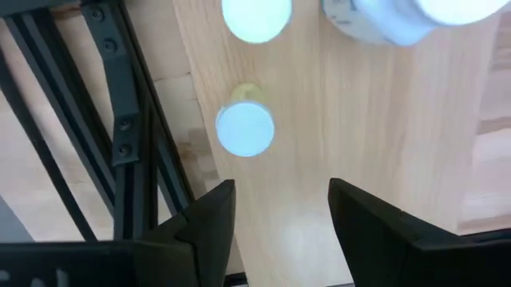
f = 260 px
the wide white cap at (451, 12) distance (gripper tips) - 8.4 centimeters.
